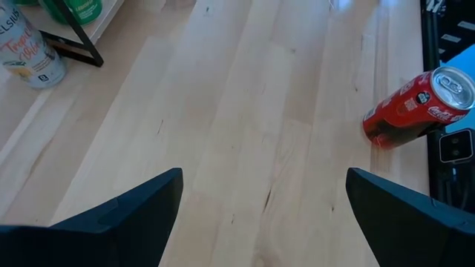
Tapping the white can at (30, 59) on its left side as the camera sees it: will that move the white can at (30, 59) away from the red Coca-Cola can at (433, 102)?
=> no
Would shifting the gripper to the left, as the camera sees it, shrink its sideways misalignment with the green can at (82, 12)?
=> yes
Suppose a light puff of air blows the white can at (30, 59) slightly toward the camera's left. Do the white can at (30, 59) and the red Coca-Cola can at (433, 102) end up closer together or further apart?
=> further apart
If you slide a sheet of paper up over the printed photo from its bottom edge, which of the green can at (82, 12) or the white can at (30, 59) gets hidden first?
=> the white can
